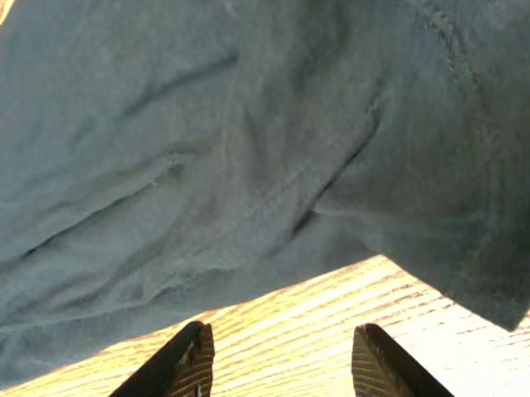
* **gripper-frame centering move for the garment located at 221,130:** left 0.024 metres / up 0.026 metres
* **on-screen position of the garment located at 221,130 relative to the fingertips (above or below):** above
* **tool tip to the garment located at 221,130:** 0.095 metres
